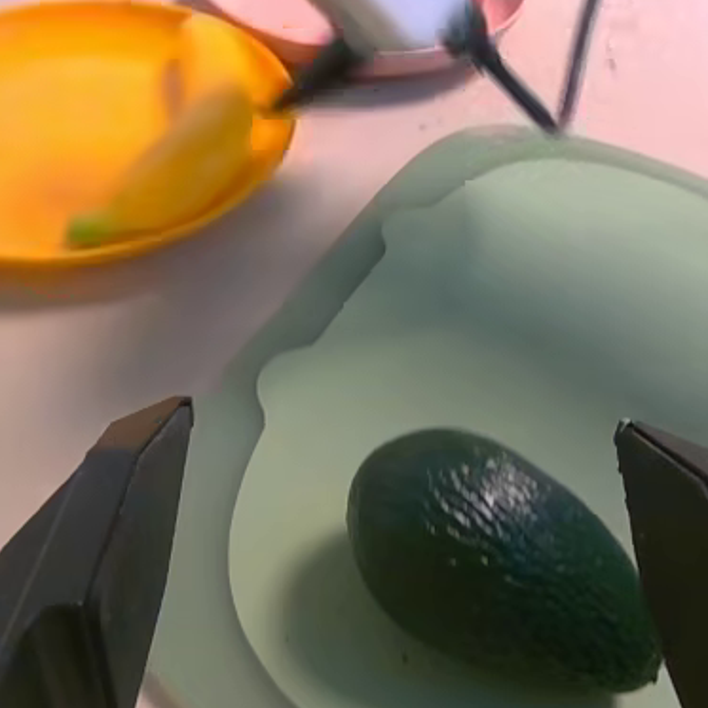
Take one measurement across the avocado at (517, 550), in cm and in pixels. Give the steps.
True size ≈ 5.2 cm
Endpoints: (463, 660), (553, 480)
Size in the image = √((553 − 463)² + (660 − 480)²) = 201 px
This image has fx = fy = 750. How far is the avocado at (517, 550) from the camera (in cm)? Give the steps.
Depth = focal length × true size ÷ size in the image = 750 × 5.2 ÷ 201 = 19.4 cm
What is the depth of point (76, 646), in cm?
8.1
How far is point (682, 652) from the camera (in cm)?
9.9
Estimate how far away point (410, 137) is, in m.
0.38
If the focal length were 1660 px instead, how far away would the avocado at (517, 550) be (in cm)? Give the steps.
Depth = focal length × true size ÷ size in the image = 1660 × 5.2 ÷ 201 = 42.9 cm
